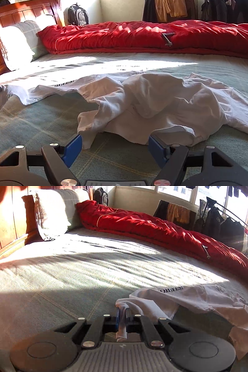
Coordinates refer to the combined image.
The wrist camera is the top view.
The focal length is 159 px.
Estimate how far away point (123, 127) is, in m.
0.29
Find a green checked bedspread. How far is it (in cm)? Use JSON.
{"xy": [15, 124], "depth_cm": 37.8}
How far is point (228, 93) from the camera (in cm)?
35.2
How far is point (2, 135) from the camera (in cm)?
34.5
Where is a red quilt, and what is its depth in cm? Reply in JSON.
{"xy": [163, 39], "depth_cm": 76.7}
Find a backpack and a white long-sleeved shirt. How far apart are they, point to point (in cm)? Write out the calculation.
Backpack: at (78, 15), depth ≈ 172.1 cm
White long-sleeved shirt: at (153, 99), depth ≈ 28.8 cm
Difference across the image ≈ 119.0 cm
Depth difference = 172.1 - 28.8 = 143.3 cm
Straight-line distance = √(difference across the image² + depth difference²) = √(119.0² + 143.3²) = 186.3 cm
